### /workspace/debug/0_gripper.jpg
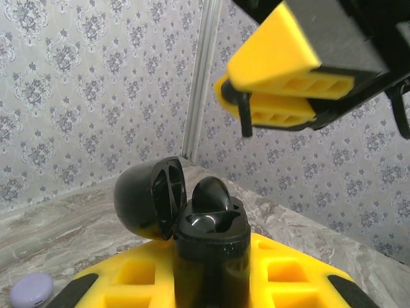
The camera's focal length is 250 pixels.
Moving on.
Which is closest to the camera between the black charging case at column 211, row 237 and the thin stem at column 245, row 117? The black charging case
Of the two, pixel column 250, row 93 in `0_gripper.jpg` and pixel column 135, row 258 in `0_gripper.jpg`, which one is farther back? Pixel column 250, row 93 in `0_gripper.jpg`
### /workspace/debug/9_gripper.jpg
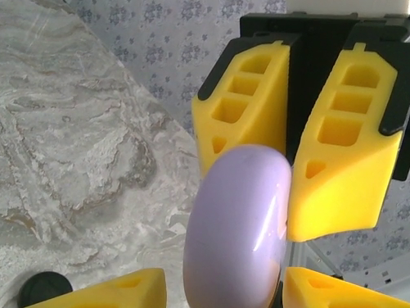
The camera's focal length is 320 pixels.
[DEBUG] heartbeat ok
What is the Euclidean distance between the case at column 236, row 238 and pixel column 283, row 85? 6.9 centimeters
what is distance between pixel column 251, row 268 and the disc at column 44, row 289 31.3 centimeters
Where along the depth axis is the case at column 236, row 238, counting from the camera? 7.2 centimeters
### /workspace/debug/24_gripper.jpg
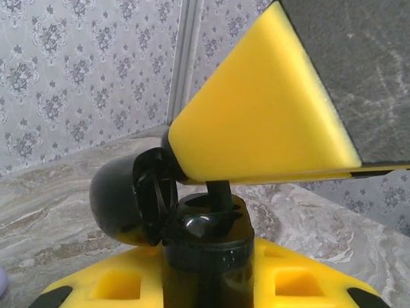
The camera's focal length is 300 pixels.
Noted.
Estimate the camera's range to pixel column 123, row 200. 7.5 centimeters
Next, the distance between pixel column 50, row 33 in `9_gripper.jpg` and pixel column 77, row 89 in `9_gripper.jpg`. 12.7 centimeters
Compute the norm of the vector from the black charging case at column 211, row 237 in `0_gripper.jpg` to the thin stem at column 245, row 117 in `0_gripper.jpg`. 8.2 centimeters
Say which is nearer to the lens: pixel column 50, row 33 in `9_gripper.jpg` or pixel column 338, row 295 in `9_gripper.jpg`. Pixel column 338, row 295 in `9_gripper.jpg`
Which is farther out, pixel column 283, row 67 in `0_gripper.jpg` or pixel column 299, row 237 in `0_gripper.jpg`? Pixel column 299, row 237 in `0_gripper.jpg`
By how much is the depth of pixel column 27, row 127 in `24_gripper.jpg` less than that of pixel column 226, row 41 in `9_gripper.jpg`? 12.2 centimeters
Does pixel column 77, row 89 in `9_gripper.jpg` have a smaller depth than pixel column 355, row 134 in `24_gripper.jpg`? No
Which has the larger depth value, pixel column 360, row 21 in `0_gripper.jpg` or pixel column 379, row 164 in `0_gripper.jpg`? Pixel column 379, row 164 in `0_gripper.jpg`
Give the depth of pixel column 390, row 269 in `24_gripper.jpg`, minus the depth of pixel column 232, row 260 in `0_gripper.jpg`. 42.9 centimeters
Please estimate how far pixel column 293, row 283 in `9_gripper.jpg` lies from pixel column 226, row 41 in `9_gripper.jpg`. 65.2 centimeters
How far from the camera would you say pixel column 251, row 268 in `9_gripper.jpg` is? 7.2 centimeters
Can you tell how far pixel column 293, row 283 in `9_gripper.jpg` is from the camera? 7.8 centimeters
